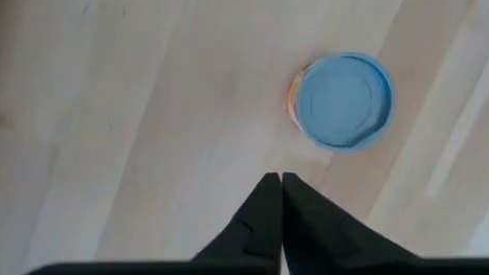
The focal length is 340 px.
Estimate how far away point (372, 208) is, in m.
0.265
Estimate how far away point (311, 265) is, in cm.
7.5
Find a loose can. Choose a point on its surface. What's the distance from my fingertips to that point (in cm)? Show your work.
Where the fingertips would meet: at (281, 192), depth: about 10.9 cm
Loose can: at (342, 101), depth: about 21.8 cm
Forward = object depth - fingertip depth = 21.8 - 10.9 = 10.9 cm
Right of the fingertips: about 5.0 cm
Down from the fingertips: about -3.9 cm
Straight-line distance = sqrt(forward^2 + right^2 + down^2) = sqrt(10.9^2 + 5.0^2 + (-3.9)^2) = 12.6 cm
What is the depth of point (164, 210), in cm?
25.5
